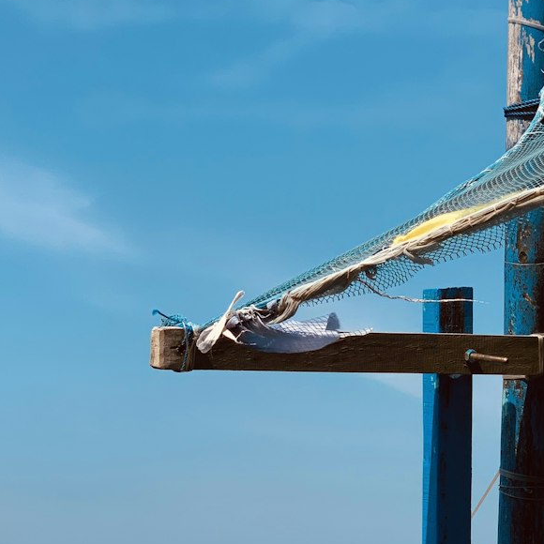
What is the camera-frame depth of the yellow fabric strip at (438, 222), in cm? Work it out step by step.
Edges: (392, 242), (484, 204)
True span across the view ≈ 35.0 cm
Span in pixels = √((484 - 392)² + (242 - 204)²) = 100 px
Focal length ≈ 1220 px
Depth = focal length · true span / span in pixels = 1220 · 35.0 / 100 = 427.0 cm
